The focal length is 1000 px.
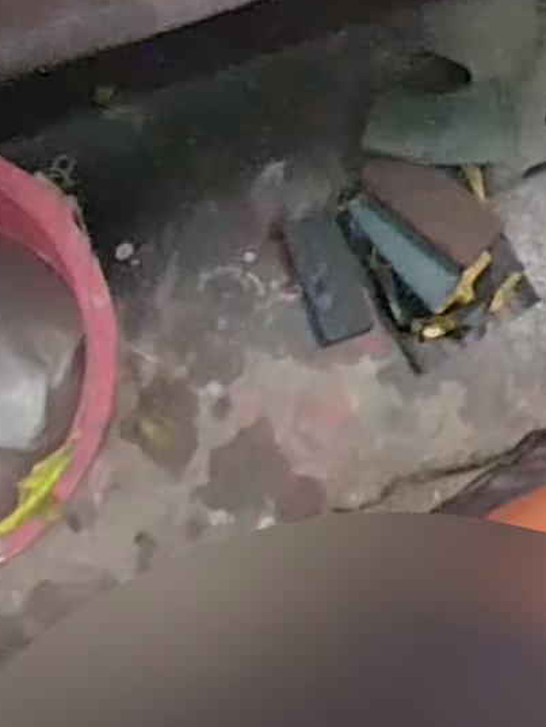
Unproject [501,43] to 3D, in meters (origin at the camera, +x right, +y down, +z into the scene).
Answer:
(0.181, -0.254, 0.764)

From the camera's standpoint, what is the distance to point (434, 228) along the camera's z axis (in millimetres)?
794

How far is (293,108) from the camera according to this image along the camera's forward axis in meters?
0.83

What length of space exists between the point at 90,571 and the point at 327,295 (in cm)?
28.6

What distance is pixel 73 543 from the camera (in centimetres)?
78.7

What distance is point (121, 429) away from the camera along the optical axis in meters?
0.79

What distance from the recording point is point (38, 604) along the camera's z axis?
2.614 ft

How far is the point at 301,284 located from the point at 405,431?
14.7 centimetres

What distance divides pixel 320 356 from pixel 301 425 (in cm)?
5.8

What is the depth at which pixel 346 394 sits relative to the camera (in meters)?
0.81

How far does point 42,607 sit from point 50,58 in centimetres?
41.3

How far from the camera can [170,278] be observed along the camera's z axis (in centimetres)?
82.7

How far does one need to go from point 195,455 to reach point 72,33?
33.1 centimetres

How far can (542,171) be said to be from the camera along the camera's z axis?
2.680 ft

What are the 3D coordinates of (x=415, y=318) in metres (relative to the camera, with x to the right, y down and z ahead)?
(0.117, -0.038, 0.811)

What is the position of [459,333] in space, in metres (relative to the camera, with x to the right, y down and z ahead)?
(0.152, -0.025, 0.805)

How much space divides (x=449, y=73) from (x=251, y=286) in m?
0.24

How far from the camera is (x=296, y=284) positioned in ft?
2.71
